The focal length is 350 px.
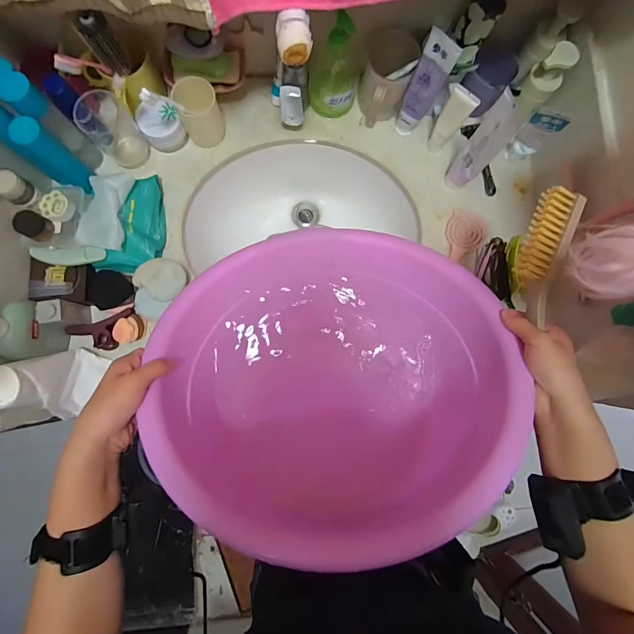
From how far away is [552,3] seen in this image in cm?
52.7

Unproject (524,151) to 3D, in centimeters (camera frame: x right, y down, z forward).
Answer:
(37.0, -29.5, 62.1)

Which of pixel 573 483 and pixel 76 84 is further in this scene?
pixel 76 84

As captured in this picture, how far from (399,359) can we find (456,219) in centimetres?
29.3

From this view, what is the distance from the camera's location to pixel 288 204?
2.570 feet

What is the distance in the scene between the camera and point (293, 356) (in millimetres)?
539

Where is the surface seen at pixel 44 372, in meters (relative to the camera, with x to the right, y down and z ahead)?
(-0.385, 0.079, 0.493)

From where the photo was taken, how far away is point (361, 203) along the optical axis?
2.547 feet

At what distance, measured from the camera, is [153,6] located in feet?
1.266

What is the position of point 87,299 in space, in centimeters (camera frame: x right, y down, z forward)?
(-36.8, -2.8, 55.8)

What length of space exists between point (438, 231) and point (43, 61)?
0.694 m

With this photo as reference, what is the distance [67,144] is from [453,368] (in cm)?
67.6

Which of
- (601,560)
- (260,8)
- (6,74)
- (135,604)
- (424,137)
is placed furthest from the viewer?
(135,604)

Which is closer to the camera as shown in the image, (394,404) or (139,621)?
(394,404)

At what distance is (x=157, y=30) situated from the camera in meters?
0.550

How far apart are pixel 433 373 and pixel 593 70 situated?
0.514 meters

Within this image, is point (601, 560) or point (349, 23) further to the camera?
point (349, 23)

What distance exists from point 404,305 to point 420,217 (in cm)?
21.2

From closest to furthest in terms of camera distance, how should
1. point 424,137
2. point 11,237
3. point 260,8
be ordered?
1. point 260,8
2. point 11,237
3. point 424,137

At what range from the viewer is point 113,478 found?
0.334 m

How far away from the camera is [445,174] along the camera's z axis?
2.100ft

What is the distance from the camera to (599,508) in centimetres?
31.4

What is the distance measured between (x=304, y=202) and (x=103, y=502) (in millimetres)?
658
